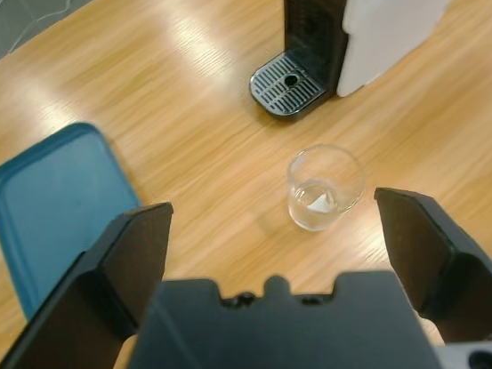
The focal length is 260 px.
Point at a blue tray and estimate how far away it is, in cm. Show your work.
Location: (53, 196)
Endpoints: (2, 248), (124, 177)
Size in pixels = √((124 - 2)² + (248 - 177)²) = 141 px
True size ≈ 17.0 cm
Distance from the camera = focal length × true size / size in pixels = 260 × 17.0 / 141 = 31.3 cm
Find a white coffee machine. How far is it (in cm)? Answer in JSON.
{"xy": [346, 36], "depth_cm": 26.8}
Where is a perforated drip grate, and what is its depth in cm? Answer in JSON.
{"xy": [282, 87], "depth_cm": 34.0}
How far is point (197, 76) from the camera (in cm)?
38.0
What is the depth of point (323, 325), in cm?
4.9
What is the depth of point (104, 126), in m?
0.364
